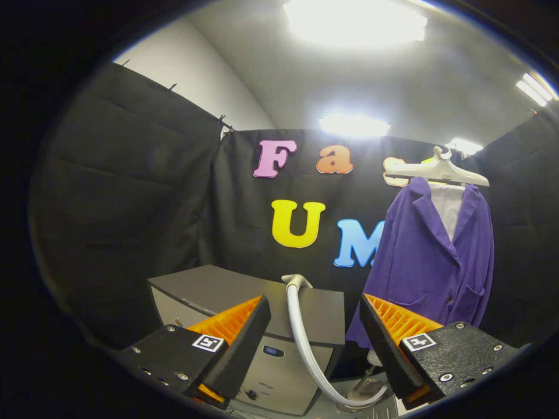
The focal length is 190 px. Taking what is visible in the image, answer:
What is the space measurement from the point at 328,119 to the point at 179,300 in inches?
124.67

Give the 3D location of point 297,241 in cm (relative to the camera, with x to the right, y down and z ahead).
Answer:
(10.1, 20.9, 106.1)

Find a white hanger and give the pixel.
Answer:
[437, 170]

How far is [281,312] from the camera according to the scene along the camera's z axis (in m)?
0.387

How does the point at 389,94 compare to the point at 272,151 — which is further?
the point at 389,94

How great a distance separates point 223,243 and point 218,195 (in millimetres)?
336

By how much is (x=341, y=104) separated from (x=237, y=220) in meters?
2.368

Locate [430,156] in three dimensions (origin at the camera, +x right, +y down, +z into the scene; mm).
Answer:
(1013, -445, 970)

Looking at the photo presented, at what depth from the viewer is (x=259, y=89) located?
79.25 inches

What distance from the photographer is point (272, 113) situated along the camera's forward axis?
266.2cm

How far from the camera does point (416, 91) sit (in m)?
1.426

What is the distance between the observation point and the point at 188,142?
105.8 centimetres

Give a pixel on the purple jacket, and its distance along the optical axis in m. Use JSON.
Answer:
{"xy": [432, 256], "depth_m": 0.371}

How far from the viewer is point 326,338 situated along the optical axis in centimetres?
27.2

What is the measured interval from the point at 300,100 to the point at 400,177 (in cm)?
241.5

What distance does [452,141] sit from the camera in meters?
2.084

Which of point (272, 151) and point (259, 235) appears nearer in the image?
point (259, 235)

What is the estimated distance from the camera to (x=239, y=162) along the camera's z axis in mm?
1223
